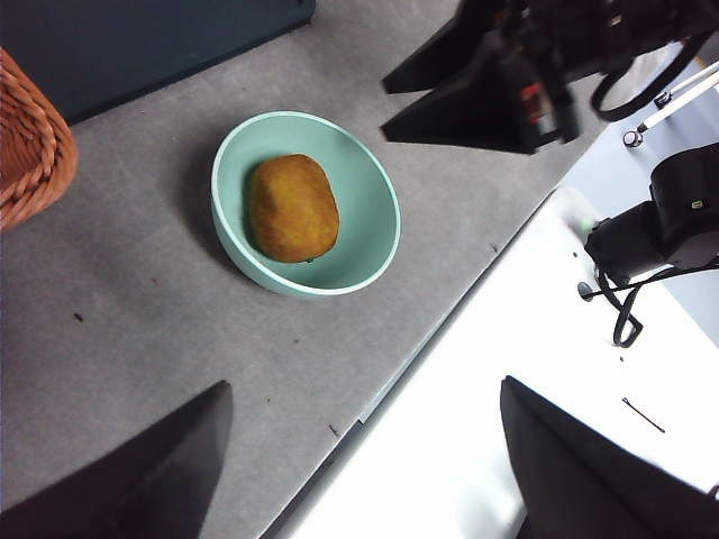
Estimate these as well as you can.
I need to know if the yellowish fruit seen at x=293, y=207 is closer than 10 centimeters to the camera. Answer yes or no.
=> no
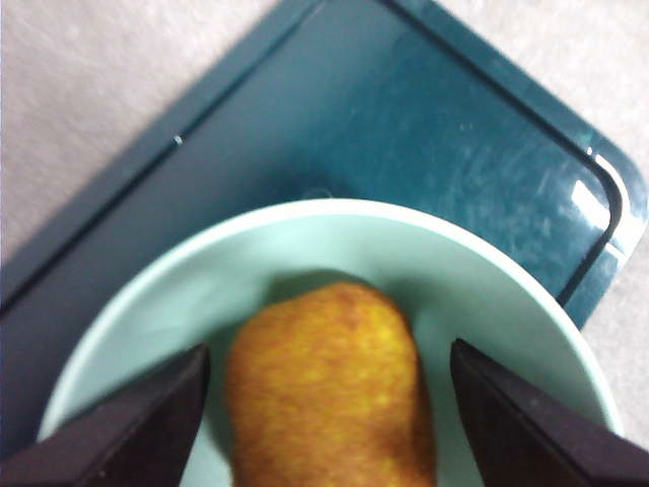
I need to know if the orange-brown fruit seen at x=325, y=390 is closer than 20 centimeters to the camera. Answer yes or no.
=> yes
